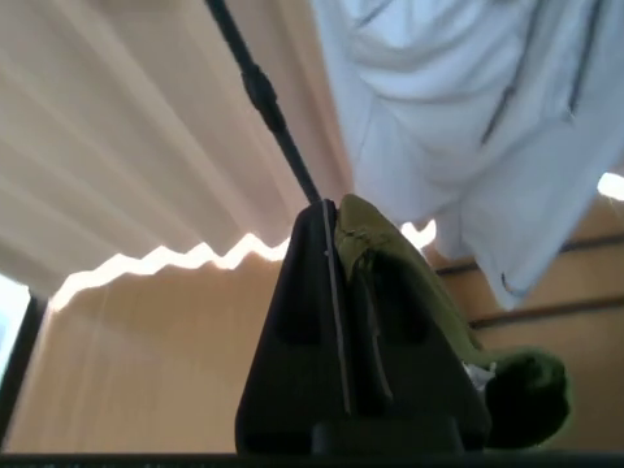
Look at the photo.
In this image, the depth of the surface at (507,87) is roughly 17.6 inches.
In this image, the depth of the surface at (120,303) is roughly 60.9 inches.
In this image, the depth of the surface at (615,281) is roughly 40.7 inches.
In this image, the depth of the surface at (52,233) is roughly 50.7 inches.
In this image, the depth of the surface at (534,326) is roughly 40.8 inches.
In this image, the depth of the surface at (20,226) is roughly 49.0 inches.
